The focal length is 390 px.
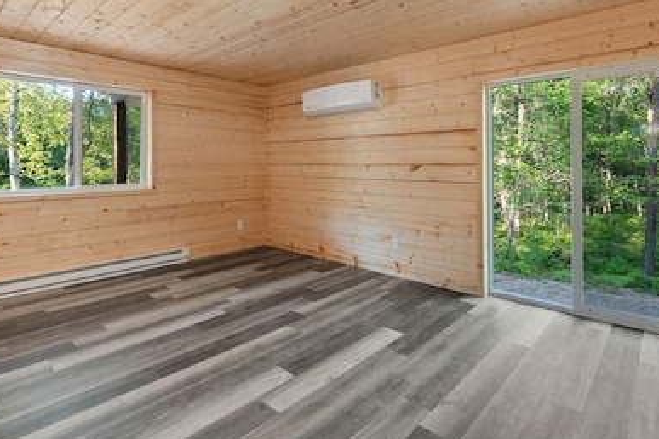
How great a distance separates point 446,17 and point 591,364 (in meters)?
2.50

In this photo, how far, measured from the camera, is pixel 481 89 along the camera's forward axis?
3.48 metres

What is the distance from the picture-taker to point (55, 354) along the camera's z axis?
2466 mm

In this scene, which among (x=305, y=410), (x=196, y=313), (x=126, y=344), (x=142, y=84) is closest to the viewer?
(x=305, y=410)

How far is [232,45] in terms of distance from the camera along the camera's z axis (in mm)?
3427

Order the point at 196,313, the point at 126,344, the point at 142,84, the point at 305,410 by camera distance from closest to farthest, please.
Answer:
the point at 305,410 → the point at 126,344 → the point at 196,313 → the point at 142,84

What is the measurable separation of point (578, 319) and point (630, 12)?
2261mm

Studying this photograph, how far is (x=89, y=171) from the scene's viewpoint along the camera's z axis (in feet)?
12.8

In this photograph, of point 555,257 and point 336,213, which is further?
point 336,213

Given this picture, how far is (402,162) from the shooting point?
409 cm

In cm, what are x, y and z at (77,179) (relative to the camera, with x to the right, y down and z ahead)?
(-258, -43, 380)

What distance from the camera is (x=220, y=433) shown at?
1.87 metres

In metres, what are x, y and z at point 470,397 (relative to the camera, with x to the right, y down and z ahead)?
(0.71, 0.89, 2.22)

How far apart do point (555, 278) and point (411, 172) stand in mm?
1581

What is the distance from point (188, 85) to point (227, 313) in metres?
2.82

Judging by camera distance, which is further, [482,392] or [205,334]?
[205,334]

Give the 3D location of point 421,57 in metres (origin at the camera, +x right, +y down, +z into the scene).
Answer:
(0.90, -1.64, 3.80)

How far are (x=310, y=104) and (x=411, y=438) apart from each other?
11.8ft

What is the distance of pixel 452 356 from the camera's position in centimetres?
264

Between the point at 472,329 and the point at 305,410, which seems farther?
the point at 472,329

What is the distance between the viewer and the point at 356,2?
257 centimetres

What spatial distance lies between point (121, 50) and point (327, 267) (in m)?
3.11

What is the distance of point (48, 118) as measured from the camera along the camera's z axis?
3.60 meters
